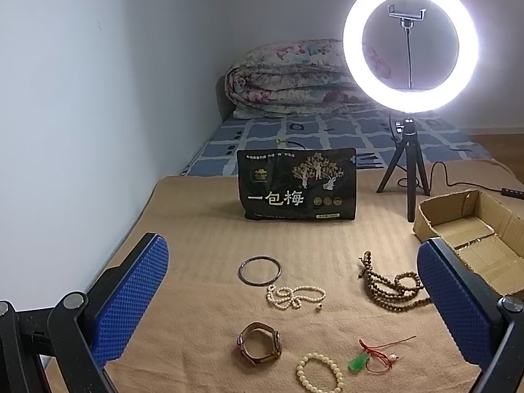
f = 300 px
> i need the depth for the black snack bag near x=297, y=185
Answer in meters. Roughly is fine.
about 0.60 m
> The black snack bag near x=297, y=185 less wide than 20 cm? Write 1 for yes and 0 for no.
1
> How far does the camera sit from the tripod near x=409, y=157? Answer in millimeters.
about 585 mm
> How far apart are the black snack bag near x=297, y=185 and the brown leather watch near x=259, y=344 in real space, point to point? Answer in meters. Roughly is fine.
about 0.32 m
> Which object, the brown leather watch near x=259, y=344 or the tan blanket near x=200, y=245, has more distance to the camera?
the tan blanket
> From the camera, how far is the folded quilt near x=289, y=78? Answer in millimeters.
about 1302 mm
